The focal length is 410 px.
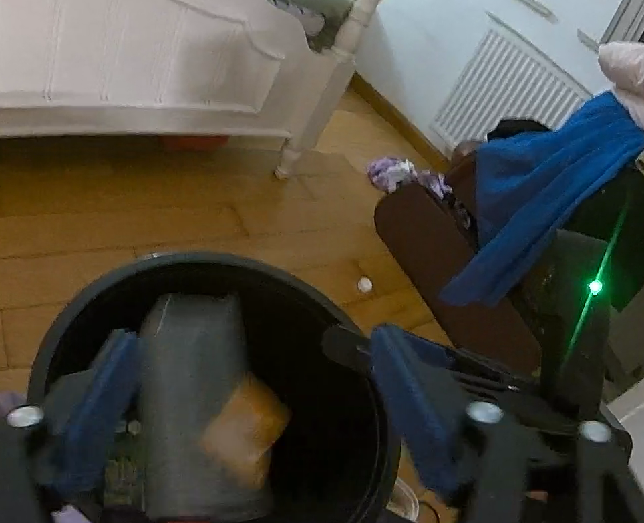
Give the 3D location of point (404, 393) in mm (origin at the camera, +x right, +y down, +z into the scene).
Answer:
(21, 33, 98)

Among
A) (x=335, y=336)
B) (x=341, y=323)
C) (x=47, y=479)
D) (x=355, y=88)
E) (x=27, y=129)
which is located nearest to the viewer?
(x=47, y=479)

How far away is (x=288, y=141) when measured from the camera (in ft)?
3.963

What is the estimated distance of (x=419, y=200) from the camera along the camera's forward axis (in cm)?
118.0

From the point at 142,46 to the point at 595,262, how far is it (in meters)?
0.873

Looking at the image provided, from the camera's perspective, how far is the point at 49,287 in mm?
691

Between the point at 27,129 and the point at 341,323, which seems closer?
the point at 341,323

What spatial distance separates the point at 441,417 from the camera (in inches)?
3.27

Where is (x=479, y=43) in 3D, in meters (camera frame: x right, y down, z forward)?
(0.763, -0.964, 1.605)

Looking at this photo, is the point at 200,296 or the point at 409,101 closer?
the point at 200,296

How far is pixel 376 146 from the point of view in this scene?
1.832 m

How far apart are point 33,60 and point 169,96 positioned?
0.338 meters

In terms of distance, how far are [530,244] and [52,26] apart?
107.8cm

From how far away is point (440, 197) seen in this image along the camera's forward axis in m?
1.169

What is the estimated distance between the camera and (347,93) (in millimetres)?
2157

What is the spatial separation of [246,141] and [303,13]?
552 millimetres

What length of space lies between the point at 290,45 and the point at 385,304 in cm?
72.4

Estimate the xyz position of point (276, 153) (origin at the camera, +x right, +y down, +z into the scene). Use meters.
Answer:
(-0.151, -0.369, 1.381)

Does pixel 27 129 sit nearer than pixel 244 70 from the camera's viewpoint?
Yes

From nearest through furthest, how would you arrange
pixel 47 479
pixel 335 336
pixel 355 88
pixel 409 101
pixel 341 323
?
pixel 47 479 < pixel 335 336 < pixel 341 323 < pixel 409 101 < pixel 355 88

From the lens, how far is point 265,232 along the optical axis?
1.099 meters

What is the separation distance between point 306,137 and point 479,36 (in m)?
1.098

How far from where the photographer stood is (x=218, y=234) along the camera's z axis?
39.89 inches
